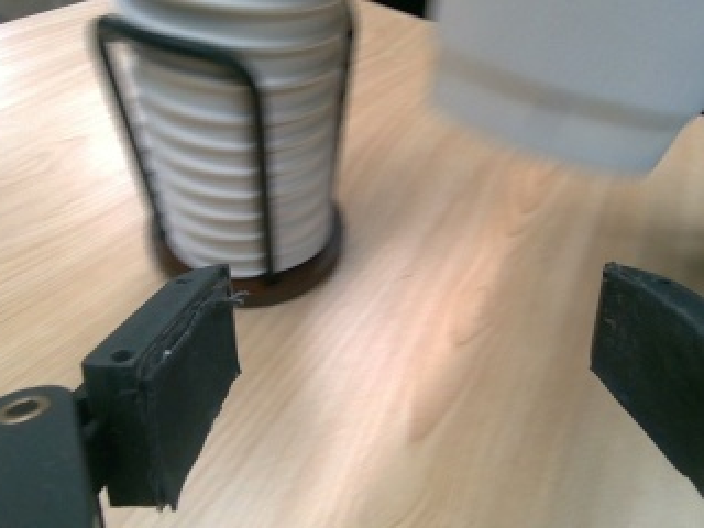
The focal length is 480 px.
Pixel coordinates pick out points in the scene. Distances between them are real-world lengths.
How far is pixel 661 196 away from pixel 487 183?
13.4cm

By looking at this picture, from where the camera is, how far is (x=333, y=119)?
0.208 m

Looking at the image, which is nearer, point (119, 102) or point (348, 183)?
point (119, 102)

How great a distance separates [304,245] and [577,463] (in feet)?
0.524

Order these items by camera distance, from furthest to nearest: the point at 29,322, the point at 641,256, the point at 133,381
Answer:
1. the point at 641,256
2. the point at 29,322
3. the point at 133,381

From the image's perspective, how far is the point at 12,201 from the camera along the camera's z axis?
0.276m

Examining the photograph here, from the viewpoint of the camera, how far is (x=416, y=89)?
42.3 centimetres

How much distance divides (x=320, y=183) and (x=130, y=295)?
0.362ft

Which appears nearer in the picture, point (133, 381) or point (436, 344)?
point (133, 381)

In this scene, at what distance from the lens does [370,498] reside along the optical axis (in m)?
0.186

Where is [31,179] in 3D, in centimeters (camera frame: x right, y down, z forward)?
(-19.2, -5.1, 29.0)

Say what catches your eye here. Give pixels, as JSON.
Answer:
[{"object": "black wire holder", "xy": [262, 179]}]

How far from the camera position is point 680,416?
73 millimetres

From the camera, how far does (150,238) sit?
0.254 meters

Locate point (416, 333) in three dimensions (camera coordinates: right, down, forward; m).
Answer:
(0.033, 0.035, 0.242)

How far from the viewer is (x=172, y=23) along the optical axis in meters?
0.155

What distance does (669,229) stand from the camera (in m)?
0.320

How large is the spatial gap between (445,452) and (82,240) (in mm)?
216
